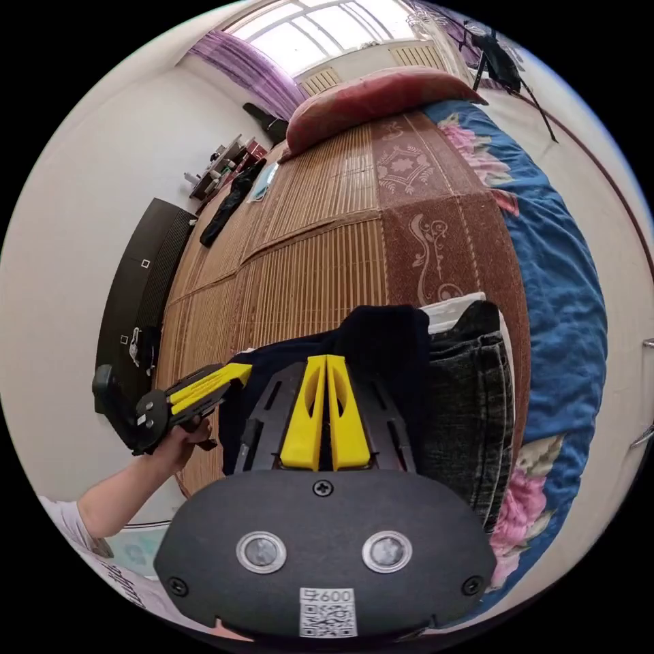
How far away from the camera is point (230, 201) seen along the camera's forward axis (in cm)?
89.8

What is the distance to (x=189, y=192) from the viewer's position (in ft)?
5.113

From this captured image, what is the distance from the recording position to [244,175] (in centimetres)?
87.7

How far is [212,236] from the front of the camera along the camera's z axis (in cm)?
90.2

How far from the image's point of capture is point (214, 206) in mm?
1230

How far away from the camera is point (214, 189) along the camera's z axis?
143.5 centimetres

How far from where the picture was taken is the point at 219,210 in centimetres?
92.8
